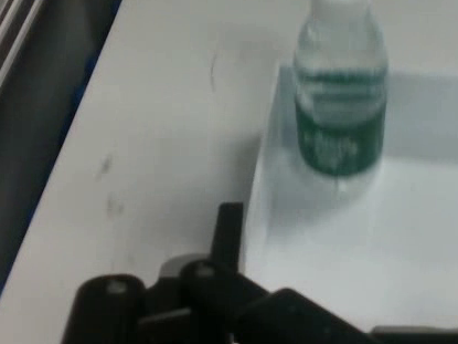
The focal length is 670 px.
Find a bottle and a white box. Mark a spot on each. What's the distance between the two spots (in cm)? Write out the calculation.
Bottle: at (340, 76), depth ≈ 38.4 cm
White box: at (444, 214), depth ≈ 46.9 cm
Gap in the image plane ≈ 12.3 cm
Depth gap = 46.9 - 38.4 = 8.5 cm
Distance = √(gap in the image plane² + depth gap²) = √(12.3² + 8.5²) = 15.0 cm
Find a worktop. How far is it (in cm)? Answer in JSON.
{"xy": [201, 3], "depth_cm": 61.5}
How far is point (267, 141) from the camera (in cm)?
44.4
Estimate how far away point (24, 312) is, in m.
0.451
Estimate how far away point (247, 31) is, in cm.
59.0
